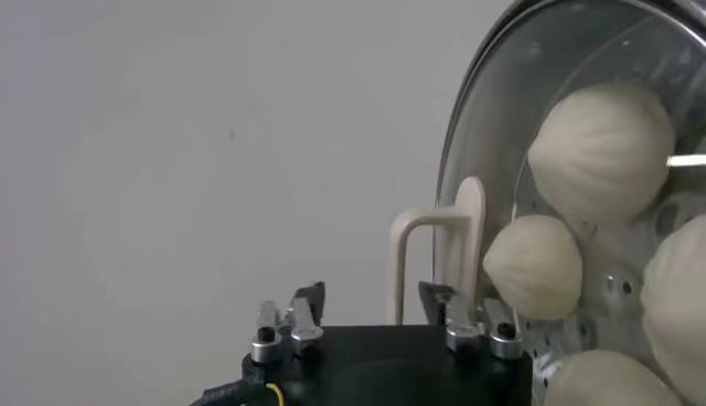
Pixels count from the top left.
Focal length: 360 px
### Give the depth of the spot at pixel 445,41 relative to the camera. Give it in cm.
About 48.9 centimeters.

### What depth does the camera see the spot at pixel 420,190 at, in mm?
About 500 millimeters.

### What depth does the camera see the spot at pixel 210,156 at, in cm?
About 48.8 centimeters.

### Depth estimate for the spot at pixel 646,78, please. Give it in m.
About 0.189 meters.

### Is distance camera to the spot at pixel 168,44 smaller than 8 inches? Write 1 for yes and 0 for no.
0

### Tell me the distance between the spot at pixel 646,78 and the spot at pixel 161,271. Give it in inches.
About 21.5 inches.

